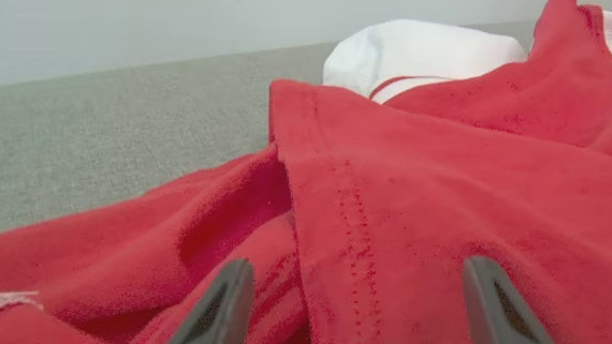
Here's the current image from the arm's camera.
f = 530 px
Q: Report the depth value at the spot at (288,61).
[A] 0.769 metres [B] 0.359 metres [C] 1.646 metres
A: B
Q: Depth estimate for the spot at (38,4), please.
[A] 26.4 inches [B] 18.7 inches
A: B
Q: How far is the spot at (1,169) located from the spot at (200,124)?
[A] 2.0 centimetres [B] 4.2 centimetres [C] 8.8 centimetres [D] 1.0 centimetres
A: C
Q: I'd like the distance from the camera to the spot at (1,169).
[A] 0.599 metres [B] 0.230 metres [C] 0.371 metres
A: B
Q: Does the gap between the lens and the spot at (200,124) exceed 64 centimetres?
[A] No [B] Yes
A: A
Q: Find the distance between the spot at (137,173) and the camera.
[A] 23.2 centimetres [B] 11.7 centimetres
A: A
